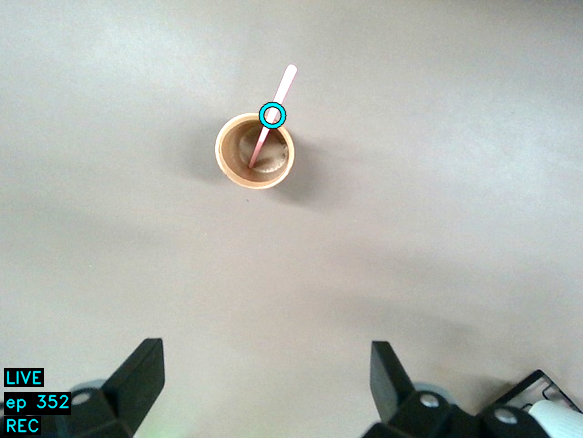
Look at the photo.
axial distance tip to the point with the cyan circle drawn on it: 201 millimetres
